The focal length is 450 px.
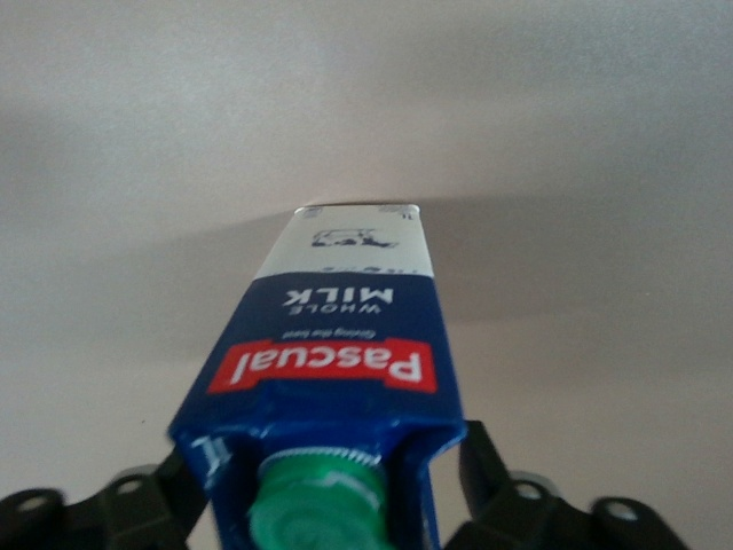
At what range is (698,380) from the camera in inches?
12.67

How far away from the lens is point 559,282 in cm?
28.9

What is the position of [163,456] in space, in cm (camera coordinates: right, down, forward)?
(-16.7, 14.3, 35.6)

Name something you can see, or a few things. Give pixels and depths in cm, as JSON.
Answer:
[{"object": "small dark-blue milk carton", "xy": [332, 344], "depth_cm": 12.6}, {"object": "round green ribbed cap", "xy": [315, 516], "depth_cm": 9.3}]

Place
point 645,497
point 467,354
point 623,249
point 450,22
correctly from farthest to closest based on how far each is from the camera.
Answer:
point 645,497 → point 467,354 → point 623,249 → point 450,22

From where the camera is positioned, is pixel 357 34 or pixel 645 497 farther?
pixel 645 497

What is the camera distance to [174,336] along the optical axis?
0.308 m

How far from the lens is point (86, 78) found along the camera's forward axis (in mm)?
240

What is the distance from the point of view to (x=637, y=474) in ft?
1.184

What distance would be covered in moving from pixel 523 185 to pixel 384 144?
0.086 meters

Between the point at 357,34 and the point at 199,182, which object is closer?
the point at 357,34

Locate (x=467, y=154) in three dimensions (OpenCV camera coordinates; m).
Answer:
(0.056, -0.073, 0.256)

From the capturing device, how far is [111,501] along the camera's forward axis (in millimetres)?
101

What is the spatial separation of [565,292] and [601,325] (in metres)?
0.039

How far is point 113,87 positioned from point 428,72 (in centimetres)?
17.3

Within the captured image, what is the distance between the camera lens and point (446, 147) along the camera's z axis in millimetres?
255

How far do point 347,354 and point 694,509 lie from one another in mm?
420

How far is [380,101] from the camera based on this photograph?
24.4cm
